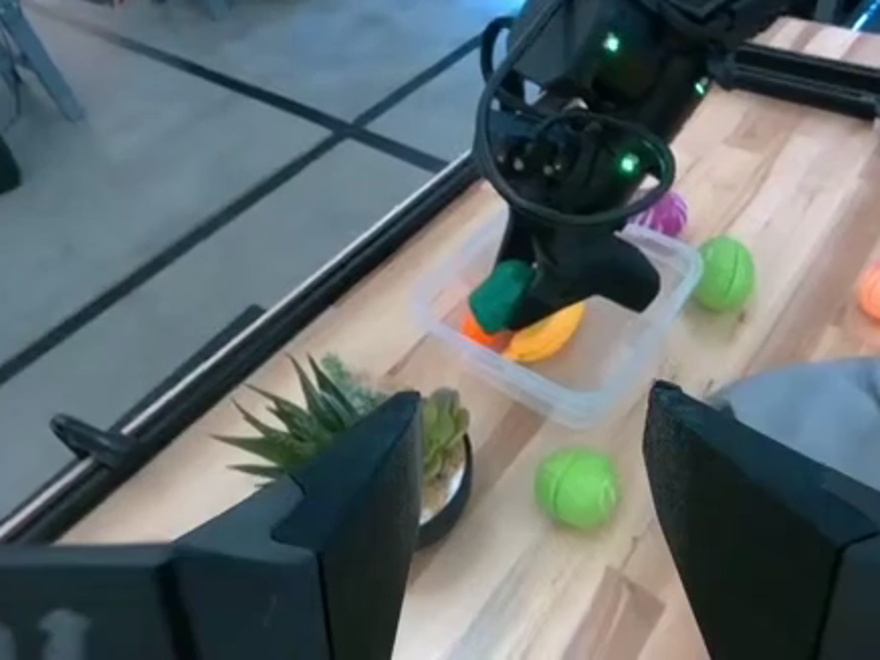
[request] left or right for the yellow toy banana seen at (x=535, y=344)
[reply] right
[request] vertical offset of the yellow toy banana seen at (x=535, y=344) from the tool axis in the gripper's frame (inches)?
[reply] 5.7 in down
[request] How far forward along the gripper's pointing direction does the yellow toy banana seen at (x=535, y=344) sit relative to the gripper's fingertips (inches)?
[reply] 14.3 in
